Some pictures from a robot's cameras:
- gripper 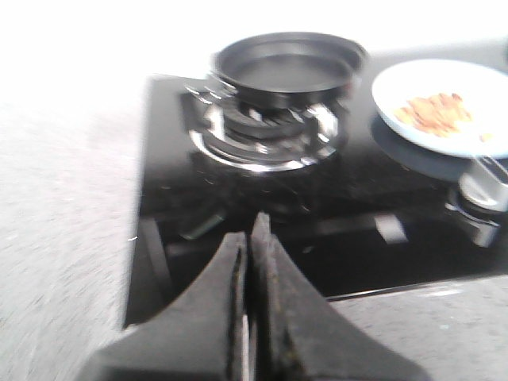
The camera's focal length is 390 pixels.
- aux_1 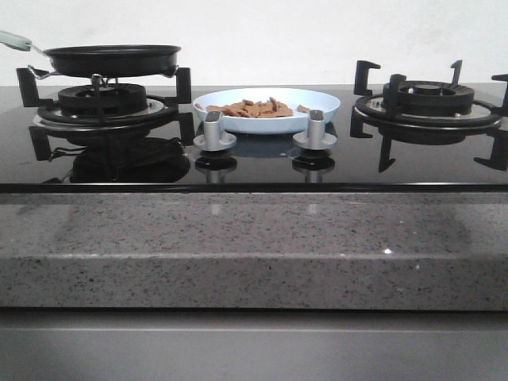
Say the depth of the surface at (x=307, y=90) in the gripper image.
35.7 centimeters

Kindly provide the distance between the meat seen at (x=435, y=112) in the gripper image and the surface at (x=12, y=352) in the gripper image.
47.6 centimeters

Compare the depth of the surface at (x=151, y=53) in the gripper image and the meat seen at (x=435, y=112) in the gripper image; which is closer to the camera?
the meat seen at (x=435, y=112) in the gripper image

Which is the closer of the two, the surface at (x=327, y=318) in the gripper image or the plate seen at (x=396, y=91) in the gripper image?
the surface at (x=327, y=318) in the gripper image

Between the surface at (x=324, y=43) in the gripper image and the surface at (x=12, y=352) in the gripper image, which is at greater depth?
the surface at (x=324, y=43) in the gripper image

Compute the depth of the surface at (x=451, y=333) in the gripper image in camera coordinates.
26.7 centimeters

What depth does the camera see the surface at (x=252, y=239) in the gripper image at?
13.0 centimeters

